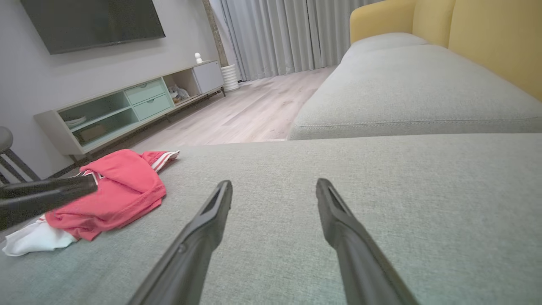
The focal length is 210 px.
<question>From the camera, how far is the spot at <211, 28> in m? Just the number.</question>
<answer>2.94</answer>
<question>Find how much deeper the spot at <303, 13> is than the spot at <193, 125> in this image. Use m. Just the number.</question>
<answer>0.89</answer>
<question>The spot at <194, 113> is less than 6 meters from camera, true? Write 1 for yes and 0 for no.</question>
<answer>1</answer>
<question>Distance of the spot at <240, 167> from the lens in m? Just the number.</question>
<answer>0.32</answer>
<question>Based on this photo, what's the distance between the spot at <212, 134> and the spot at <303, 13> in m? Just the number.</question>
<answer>2.54</answer>
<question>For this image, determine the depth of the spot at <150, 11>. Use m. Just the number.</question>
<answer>2.19</answer>
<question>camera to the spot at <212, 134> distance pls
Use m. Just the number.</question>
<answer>1.68</answer>
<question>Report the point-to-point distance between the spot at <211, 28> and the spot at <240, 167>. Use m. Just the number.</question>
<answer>3.40</answer>
